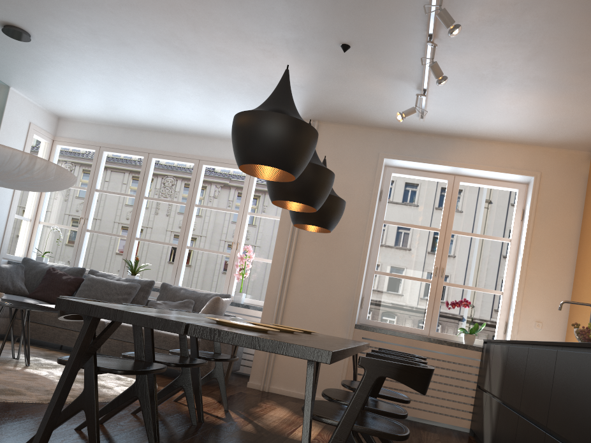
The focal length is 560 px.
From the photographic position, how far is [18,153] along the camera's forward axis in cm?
441

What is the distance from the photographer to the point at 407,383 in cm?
215

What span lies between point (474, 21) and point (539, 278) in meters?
2.63

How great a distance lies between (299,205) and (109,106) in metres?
4.07

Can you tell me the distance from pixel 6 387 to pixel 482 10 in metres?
3.74

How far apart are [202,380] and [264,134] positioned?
7.49 feet

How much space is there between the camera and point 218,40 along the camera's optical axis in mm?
4553

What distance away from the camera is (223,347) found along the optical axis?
5.28m

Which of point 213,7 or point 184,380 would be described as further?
point 213,7

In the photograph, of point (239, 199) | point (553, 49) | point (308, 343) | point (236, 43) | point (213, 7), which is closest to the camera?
point (308, 343)

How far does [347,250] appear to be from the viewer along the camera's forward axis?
18.4ft

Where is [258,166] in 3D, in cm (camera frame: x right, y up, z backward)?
(-19, 27, -286)

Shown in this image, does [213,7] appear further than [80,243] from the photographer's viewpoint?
No

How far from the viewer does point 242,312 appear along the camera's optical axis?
6303mm

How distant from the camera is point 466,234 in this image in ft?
18.6

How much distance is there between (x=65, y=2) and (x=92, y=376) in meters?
3.20

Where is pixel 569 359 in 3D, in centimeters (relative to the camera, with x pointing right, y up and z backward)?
(124, -63, -252)

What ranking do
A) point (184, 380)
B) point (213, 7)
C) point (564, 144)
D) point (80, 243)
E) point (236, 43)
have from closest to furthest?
point (184, 380)
point (213, 7)
point (236, 43)
point (564, 144)
point (80, 243)

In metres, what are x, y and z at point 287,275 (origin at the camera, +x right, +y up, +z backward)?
(-0.08, -0.54, -5.62)

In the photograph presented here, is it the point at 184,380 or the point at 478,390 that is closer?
the point at 184,380

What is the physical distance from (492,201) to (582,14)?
51.9m

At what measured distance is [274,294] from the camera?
18.5 feet

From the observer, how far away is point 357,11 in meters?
3.78
